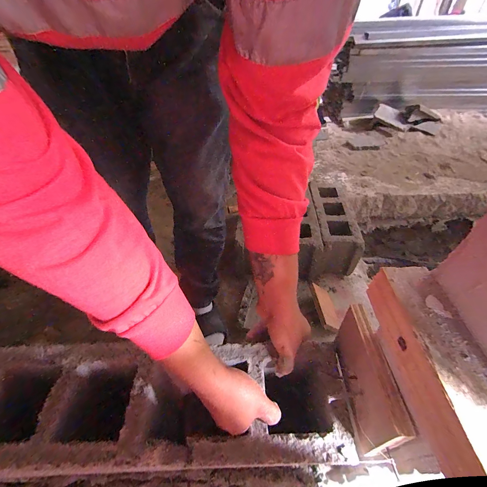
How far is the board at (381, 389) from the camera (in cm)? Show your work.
Endpoints: (349, 306), (403, 443)
Physical size ≈ 18.5 cm
Size in pixels = √((403 - 349)² + (443 - 306)²) = 147 px
Focal length ≈ 250 px
Depth = focal length × physical size / size in pixels = 250 × 18.5 / 147 = 31.5 cm
